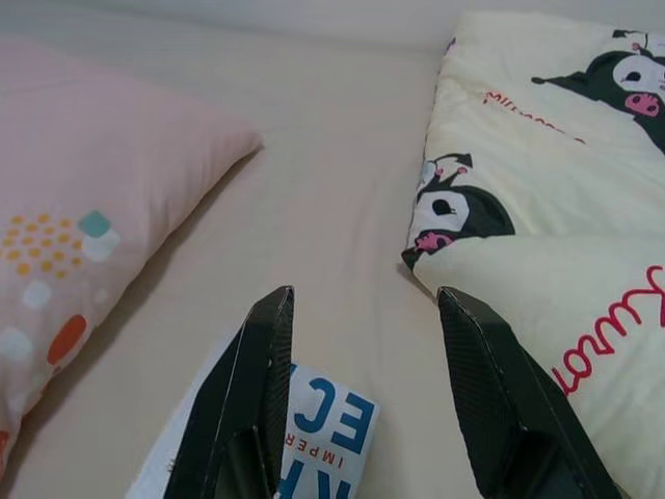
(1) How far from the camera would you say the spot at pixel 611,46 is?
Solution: about 63.7 centimeters
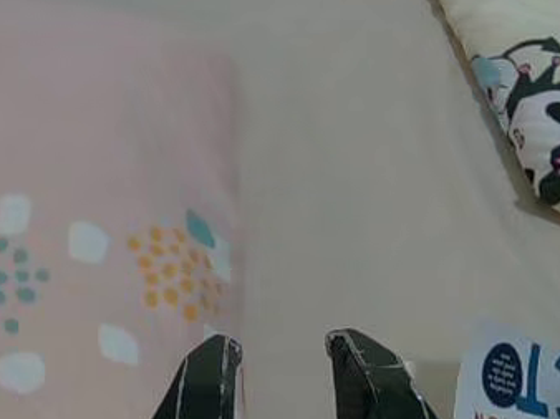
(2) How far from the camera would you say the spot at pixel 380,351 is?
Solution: about 9.7 centimeters
